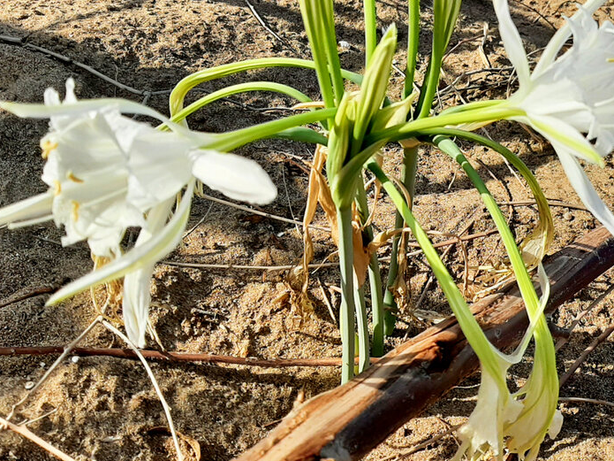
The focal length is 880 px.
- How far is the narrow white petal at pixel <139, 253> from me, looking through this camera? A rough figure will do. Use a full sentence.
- From the lens, the narrow white petal at pixel <139, 253> is about 34 cm away.
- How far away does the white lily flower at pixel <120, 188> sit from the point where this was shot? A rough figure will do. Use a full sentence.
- The distance from the camera to the white lily flower at pixel <120, 188> is 35 cm.
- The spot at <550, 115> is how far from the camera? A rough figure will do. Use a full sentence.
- The distance from the camera to the spot at <550, 115> is 36 cm.
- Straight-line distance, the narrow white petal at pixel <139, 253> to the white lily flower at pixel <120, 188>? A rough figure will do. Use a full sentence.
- The Euclidean distance from the narrow white petal at pixel <139, 253> to the white lily flower at pixel <120, 188> measures 3 cm.
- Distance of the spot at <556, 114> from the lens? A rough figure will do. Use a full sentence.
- The spot at <556, 114> has a depth from the camera of 36 cm.
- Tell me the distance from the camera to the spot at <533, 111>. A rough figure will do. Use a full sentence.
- From the viewpoint of this photo, the spot at <533, 111> is 37 cm away.
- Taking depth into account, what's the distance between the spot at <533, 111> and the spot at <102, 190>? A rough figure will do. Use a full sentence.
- The spot at <533, 111> and the spot at <102, 190> sit about 18 cm from each other.
